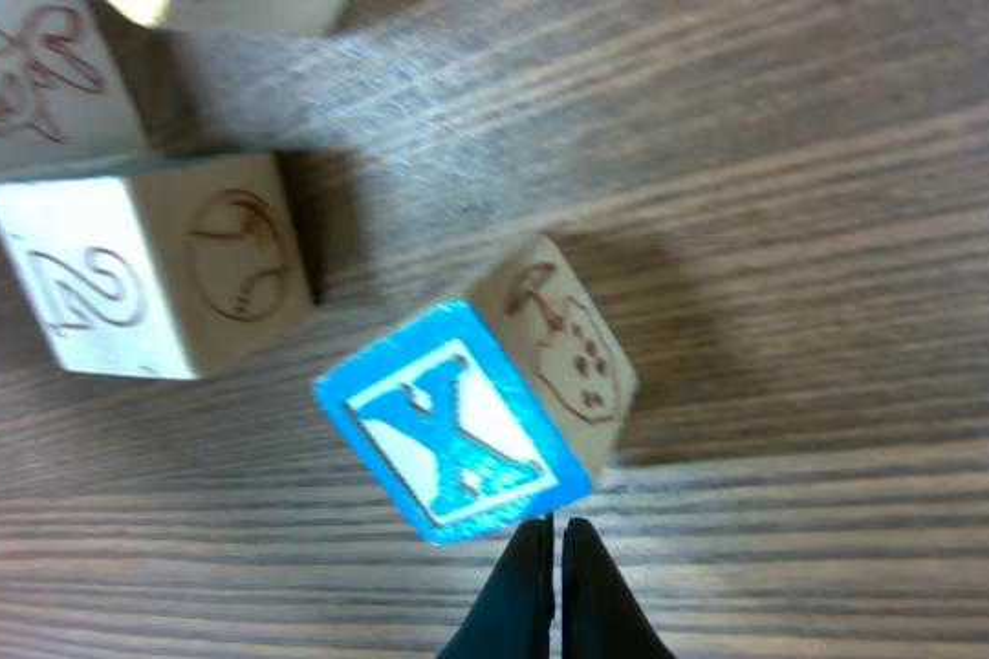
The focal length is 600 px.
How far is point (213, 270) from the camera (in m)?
0.089
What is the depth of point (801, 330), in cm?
8.7
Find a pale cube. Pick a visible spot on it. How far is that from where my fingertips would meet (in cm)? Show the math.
Where the fingertips would meet: pixel (555, 546), depth ≈ 9.5 cm
Pale cube: pixel (152, 249), depth ≈ 8.0 cm
Forward = object depth - fingertip depth = 8.0 - 9.5 = -1.5 cm
Right of the fingertips ≈ -5.5 cm
Down from the fingertips ≈ -4.6 cm
Total distance = sqrt(forward^2 + right^2 + down^2) = sqrt((-1.5)^2 + (-5.5)^2 + (-4.6)^2) = 7.3 cm
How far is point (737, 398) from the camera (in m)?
0.094
